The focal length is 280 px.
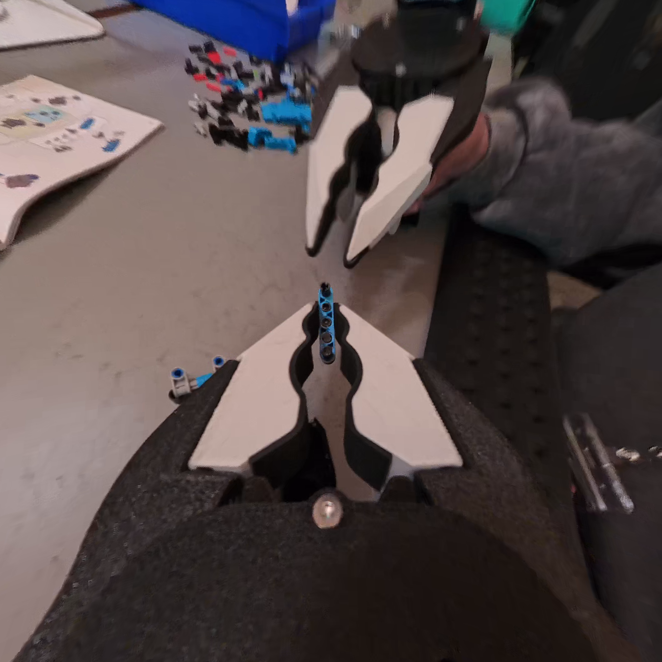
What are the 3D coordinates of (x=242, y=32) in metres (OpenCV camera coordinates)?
(-0.121, -0.408, 0.379)

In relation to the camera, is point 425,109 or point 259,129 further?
point 259,129

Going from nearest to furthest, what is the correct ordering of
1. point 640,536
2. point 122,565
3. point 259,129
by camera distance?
point 122,565, point 640,536, point 259,129

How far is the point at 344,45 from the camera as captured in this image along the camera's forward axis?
0.505 metres

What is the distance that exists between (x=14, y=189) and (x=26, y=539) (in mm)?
208

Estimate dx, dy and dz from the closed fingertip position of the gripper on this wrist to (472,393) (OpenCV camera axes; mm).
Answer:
(91, 54, 25)

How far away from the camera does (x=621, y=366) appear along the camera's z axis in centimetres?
21.0

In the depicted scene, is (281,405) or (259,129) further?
(259,129)

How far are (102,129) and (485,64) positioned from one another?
1.001 feet

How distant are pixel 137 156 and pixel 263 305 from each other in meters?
0.189

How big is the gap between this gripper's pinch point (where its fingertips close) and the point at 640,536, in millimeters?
245

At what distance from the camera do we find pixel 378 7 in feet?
2.298

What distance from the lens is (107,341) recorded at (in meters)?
0.164

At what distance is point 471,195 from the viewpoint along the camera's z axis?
260mm

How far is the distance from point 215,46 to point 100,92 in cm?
20.6

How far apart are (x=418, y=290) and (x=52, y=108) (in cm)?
36.1

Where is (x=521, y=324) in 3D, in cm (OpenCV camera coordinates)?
(15.0, -0.5, 21.9)

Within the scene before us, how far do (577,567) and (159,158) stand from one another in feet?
1.331

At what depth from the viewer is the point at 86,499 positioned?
0.128 meters

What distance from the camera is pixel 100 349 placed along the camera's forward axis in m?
0.161

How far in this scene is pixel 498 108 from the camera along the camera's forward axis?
0.779 feet

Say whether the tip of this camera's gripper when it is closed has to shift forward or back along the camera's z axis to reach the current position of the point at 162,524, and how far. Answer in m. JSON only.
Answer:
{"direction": "back", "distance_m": 0.100}

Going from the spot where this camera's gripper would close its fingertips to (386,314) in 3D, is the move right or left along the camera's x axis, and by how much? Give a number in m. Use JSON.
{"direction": "right", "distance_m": 0.044}

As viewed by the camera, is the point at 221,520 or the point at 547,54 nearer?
the point at 221,520

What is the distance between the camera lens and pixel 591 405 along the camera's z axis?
0.704 feet

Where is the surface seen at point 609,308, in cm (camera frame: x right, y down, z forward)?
(24.6, -2.0, 24.5)

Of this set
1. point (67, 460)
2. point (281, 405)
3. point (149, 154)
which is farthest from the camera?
point (149, 154)
